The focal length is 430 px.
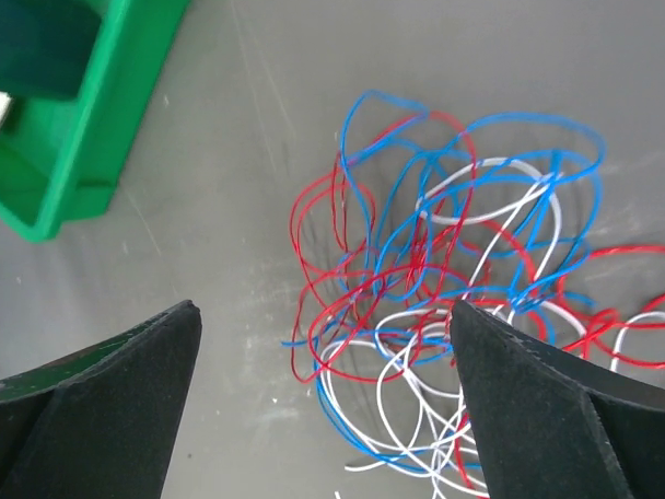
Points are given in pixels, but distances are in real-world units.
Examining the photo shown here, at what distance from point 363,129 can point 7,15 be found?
20.9cm

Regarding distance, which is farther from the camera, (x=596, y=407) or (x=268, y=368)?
(x=268, y=368)

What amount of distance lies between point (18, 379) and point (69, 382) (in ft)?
0.044

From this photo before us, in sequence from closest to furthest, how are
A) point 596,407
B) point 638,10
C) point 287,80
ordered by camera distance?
point 596,407, point 638,10, point 287,80

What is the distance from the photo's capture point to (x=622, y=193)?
0.227 m

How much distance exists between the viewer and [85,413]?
0.079 m

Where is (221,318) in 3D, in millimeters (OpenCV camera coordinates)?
(-85, 53, 329)

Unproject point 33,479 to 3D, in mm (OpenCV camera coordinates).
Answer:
(-46, 35, 66)

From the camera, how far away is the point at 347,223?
0.930ft

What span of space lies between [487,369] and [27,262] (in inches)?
17.03

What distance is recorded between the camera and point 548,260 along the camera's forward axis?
0.243 m

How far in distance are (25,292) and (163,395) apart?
14.98 inches

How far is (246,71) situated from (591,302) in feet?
0.858

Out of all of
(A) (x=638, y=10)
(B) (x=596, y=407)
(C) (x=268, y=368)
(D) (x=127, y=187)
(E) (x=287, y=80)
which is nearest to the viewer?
(B) (x=596, y=407)

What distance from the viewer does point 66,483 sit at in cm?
7.3

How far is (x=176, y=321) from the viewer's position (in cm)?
12.4

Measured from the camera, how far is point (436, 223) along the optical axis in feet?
0.863

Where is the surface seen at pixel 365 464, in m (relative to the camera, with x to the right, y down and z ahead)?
(0.024, 0.152, 0.301)

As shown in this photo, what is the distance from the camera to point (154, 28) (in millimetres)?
285

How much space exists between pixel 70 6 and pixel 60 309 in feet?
0.833

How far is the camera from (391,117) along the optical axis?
265 mm

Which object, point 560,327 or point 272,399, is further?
point 272,399

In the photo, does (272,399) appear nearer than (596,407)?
No
